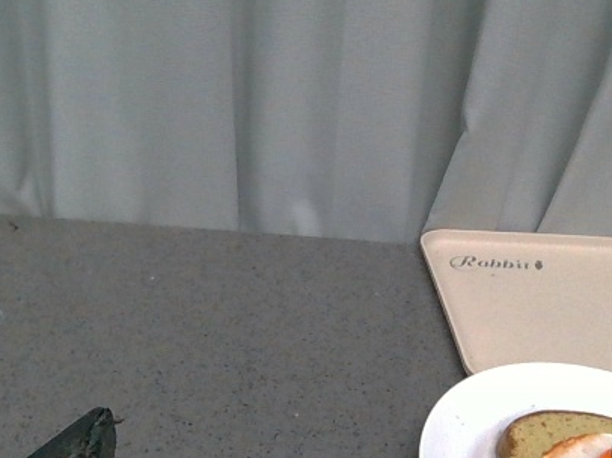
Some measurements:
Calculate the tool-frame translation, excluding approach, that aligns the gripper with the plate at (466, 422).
right: 9.7 cm and down: 19.0 cm
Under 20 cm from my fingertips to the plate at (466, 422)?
no
